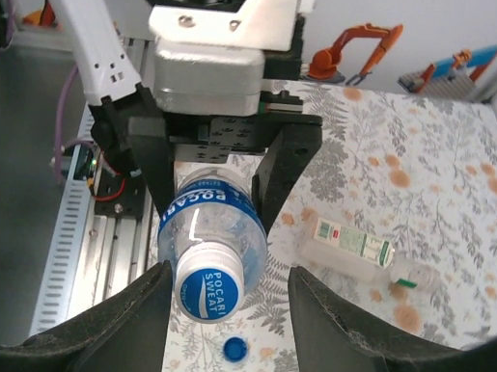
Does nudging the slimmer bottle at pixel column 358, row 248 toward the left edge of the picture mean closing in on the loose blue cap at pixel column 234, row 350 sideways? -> yes
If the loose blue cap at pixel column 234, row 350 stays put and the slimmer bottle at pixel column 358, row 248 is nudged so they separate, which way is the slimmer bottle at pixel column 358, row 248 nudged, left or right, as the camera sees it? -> right
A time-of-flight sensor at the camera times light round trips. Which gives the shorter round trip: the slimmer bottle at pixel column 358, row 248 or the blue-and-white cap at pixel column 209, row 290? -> the blue-and-white cap
